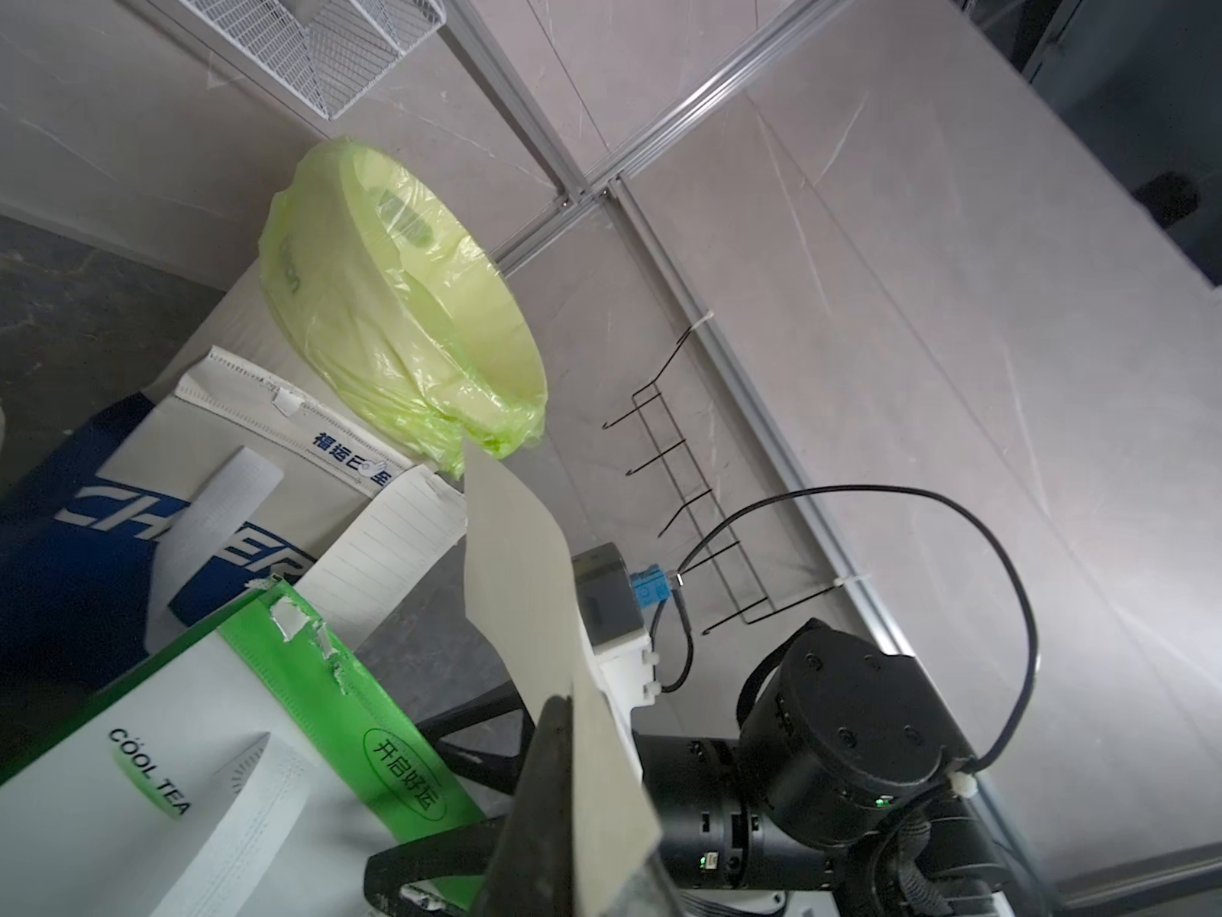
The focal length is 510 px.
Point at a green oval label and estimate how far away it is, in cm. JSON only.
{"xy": [396, 762], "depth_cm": 23.0}
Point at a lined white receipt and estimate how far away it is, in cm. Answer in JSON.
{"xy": [405, 529], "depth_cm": 33.9}
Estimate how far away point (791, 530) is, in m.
0.689
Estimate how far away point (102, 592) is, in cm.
28.5
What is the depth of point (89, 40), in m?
0.413
